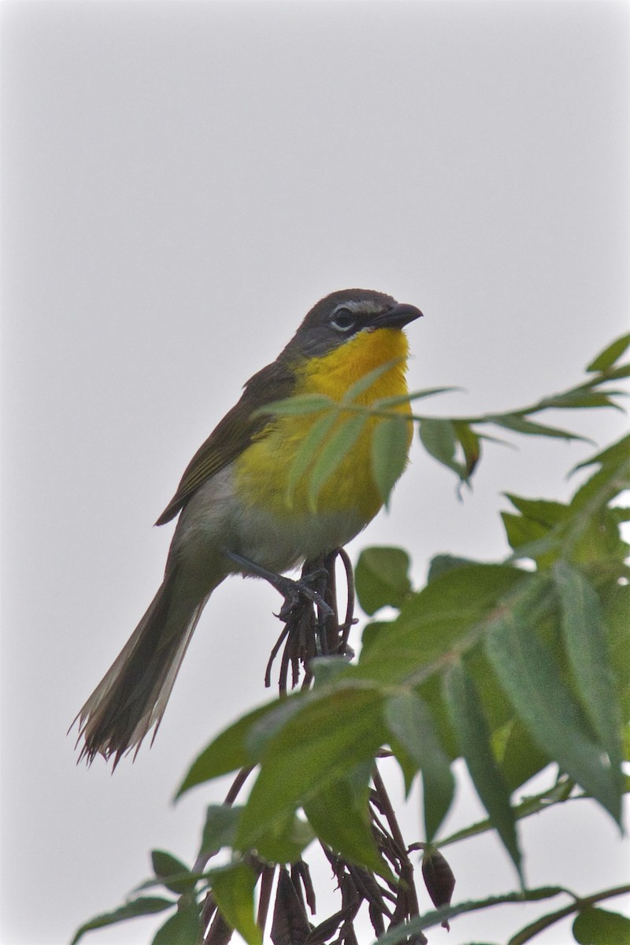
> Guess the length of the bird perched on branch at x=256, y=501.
16.5 cm.
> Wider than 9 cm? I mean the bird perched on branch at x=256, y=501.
Nope.
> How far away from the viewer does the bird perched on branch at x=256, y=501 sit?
50.2 cm.
